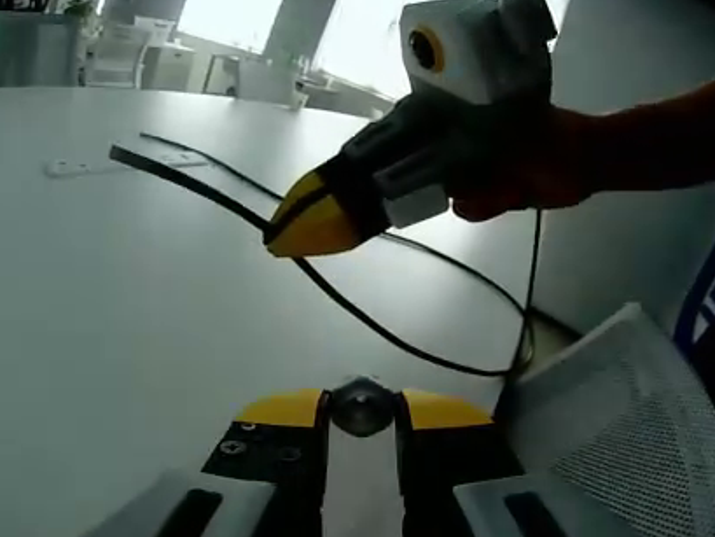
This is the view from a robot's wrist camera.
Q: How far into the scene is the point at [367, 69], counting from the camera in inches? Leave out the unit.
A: 107.3
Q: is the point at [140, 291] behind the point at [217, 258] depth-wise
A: No.
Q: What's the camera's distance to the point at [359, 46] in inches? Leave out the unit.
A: 106.9
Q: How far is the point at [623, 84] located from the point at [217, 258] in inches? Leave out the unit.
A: 96.1
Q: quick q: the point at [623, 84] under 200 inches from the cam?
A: Yes.
